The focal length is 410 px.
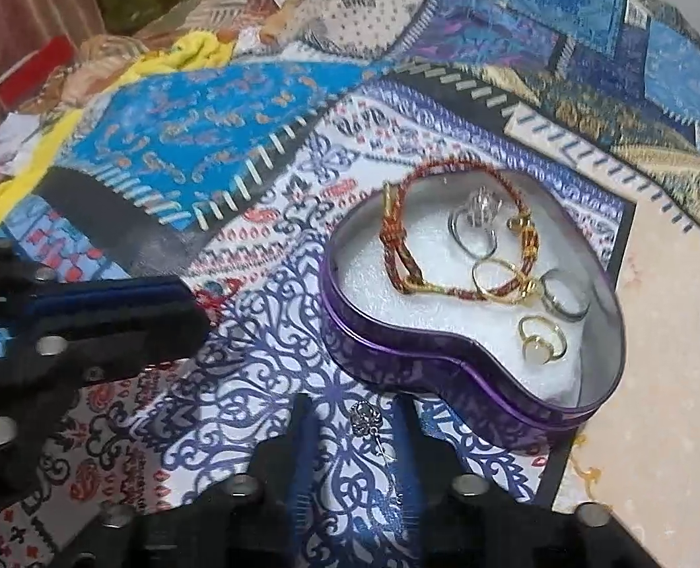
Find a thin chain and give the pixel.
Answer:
(393,482)

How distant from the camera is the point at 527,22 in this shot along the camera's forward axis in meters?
0.45

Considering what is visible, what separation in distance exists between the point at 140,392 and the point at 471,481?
0.13 m

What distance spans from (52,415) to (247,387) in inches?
2.76

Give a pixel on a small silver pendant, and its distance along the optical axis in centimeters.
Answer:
(362, 421), 12.6 centimeters

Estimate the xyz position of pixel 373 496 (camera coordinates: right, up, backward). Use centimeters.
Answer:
(0.7, -6.3, -11.0)

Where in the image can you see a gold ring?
(498, 281)

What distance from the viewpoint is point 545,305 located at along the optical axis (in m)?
0.13

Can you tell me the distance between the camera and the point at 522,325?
123mm

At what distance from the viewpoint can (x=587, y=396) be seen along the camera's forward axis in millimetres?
100

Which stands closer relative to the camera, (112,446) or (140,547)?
(140,547)

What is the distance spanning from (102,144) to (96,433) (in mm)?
212

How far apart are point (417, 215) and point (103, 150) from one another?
0.755 ft

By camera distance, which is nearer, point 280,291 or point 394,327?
point 394,327

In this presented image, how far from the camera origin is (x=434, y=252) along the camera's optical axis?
133 millimetres

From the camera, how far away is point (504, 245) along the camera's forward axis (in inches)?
5.61

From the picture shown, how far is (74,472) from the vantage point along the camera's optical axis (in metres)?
0.11

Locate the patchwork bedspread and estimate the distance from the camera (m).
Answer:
(242, 360), 0.138 m

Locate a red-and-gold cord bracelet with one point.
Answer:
[406, 261]

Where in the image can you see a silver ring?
(475, 225)

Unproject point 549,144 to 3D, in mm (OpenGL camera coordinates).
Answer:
(112, 80, -203)

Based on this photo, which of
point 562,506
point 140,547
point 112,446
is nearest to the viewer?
point 140,547

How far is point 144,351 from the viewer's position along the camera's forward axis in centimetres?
9.7
